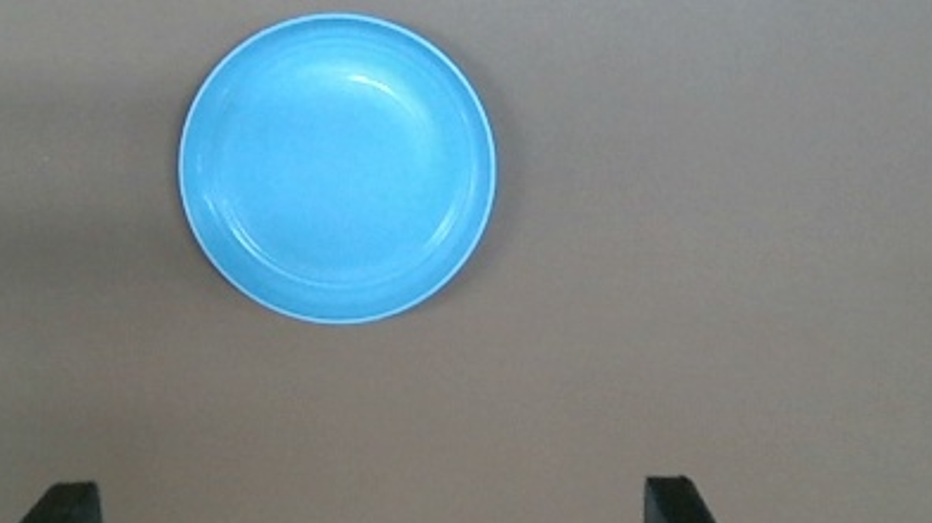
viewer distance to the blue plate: 59 centimetres
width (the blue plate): 20 centimetres
